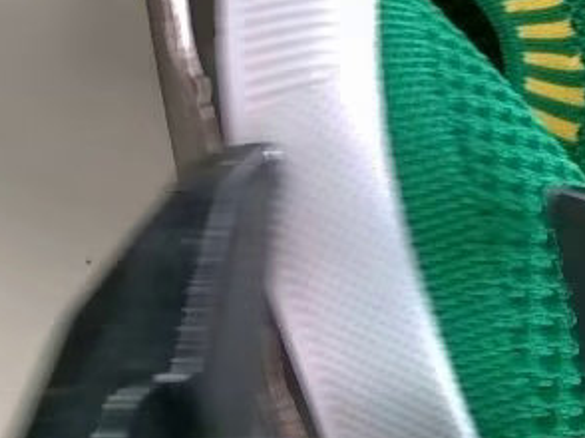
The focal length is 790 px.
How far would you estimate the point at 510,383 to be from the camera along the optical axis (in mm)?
100

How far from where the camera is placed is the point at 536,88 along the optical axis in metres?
0.127

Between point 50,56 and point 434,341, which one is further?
point 50,56

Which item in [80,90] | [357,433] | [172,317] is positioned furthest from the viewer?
[80,90]

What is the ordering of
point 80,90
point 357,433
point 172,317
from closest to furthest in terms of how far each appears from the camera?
point 172,317 → point 357,433 → point 80,90

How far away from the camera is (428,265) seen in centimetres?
10.5

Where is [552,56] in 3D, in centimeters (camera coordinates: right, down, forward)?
(4.3, -2.7, 12.6)

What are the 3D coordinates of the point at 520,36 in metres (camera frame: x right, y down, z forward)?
(0.039, -0.031, 0.129)

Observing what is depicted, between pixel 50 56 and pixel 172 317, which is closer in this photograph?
pixel 172 317

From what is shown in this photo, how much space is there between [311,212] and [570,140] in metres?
0.050

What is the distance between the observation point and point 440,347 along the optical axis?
98mm

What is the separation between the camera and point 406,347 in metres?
0.096

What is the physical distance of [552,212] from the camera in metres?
0.104

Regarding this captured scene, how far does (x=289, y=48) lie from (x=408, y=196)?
0.026 meters

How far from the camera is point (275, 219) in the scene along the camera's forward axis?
0.103 metres

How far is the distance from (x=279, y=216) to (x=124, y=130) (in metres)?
0.059

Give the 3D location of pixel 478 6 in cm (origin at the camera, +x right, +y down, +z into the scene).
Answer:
(3.3, -3.8, 13.5)

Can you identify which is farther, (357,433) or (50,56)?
(50,56)

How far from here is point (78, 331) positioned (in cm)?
6.8

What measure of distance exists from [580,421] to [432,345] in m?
0.022

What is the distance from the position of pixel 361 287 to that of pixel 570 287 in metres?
0.027

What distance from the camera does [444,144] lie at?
0.109 metres

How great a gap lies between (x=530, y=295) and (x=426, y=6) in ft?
0.151
